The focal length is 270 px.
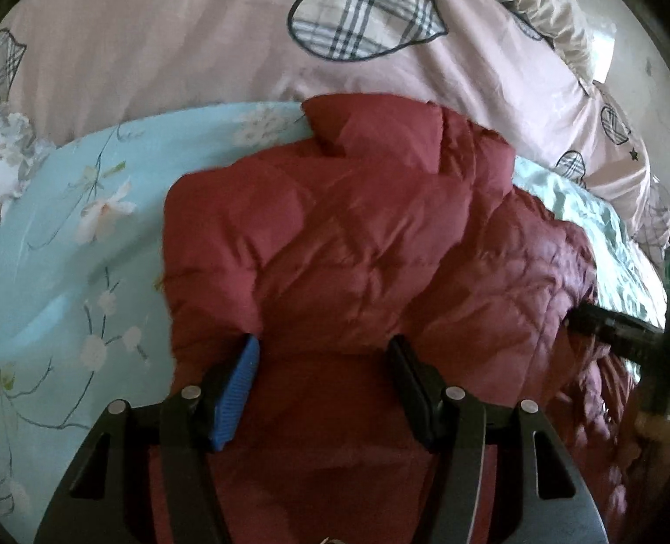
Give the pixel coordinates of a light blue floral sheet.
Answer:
(72,246)

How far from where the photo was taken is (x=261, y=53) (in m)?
0.210

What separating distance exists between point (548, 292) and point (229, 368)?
7.52 inches

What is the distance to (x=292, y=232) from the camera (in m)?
0.125

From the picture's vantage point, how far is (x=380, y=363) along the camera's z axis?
10.8 cm

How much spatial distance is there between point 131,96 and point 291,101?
202 mm

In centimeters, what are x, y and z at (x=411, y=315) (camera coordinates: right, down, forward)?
(3.5, 2.0, 12.0)

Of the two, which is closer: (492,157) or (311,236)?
(311,236)

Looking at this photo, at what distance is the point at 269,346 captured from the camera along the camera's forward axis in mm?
109

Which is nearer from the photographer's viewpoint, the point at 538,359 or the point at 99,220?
the point at 538,359

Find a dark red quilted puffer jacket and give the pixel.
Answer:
(356, 228)

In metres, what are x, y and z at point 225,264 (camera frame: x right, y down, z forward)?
(-0.048, -0.003, 0.112)

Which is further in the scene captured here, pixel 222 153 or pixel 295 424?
pixel 222 153

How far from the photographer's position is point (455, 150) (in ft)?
0.783

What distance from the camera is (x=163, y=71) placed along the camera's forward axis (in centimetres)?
19.2

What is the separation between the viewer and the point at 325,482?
0.260 feet

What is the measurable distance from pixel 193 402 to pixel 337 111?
0.233m

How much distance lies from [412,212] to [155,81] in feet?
1.023

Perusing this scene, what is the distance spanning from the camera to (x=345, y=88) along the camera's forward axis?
271 millimetres
